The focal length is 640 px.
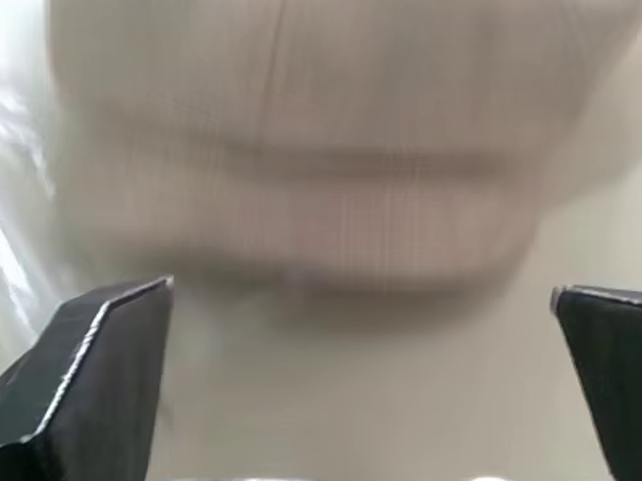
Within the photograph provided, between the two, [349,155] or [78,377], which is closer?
[78,377]

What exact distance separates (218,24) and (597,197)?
10.4 cm

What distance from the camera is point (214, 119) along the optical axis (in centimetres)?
13.6

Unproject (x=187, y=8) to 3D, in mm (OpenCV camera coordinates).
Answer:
(-27, -47, 131)

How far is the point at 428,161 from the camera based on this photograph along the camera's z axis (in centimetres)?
13.7

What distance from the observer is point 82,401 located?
6.4cm

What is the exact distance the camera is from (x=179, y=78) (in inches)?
5.36

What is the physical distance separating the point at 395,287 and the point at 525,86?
5.2 cm

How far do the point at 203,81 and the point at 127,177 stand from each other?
2.8cm

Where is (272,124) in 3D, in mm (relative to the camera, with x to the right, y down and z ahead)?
(-10, -24, 134)

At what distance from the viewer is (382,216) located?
0.445 feet

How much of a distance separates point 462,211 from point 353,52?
4.1 centimetres

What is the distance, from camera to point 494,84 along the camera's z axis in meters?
0.138

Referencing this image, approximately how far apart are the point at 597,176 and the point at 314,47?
86mm

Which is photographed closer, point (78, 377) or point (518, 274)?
point (78, 377)

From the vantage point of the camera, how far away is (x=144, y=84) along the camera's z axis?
0.456 ft

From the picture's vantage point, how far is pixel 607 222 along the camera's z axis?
0.523 ft

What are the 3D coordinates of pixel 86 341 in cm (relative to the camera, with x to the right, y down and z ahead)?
(-2.6, 1.1, 6.9)

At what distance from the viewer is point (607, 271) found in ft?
0.493

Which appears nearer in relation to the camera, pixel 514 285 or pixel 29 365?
pixel 29 365

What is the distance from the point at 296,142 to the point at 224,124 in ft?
0.052
